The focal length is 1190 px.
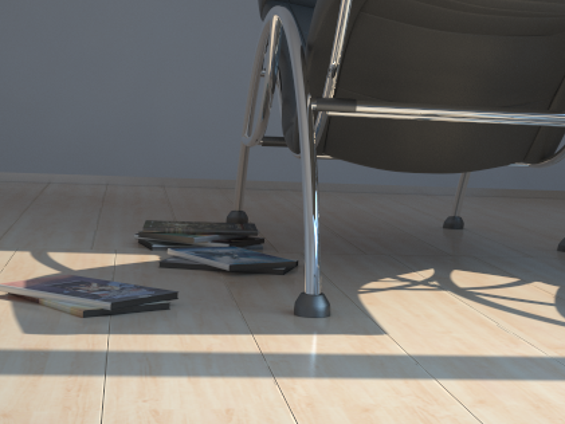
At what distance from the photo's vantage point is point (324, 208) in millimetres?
4770

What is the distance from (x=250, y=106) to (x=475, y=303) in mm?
1372

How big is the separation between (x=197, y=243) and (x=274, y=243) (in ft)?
1.03

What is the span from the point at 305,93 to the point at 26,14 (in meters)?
3.14

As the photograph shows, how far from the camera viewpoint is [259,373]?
73.7 inches

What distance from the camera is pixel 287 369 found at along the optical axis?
190cm

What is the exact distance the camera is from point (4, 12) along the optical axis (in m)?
5.43

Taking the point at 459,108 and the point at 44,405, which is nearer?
the point at 44,405

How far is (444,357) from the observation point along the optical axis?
79.6 inches

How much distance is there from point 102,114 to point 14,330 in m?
3.45

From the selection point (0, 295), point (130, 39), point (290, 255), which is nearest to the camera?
point (0, 295)

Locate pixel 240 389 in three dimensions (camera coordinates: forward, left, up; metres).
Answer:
(1.77, 0.06, -0.26)

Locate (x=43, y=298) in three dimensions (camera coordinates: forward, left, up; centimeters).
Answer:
(241, 46, -17)

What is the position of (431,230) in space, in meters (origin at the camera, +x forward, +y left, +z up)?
(4.10, -0.52, -0.06)

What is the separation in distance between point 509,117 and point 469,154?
1.27 feet

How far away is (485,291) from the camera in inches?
109

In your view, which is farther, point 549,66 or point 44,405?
point 549,66

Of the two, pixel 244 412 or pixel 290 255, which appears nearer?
pixel 244 412

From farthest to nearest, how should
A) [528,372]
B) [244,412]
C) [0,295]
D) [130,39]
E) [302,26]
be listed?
[130,39] → [302,26] → [0,295] → [528,372] → [244,412]

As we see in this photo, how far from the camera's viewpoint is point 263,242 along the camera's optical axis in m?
3.43

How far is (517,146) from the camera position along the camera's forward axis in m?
3.04

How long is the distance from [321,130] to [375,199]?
8.50ft

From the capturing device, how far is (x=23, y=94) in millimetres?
5475
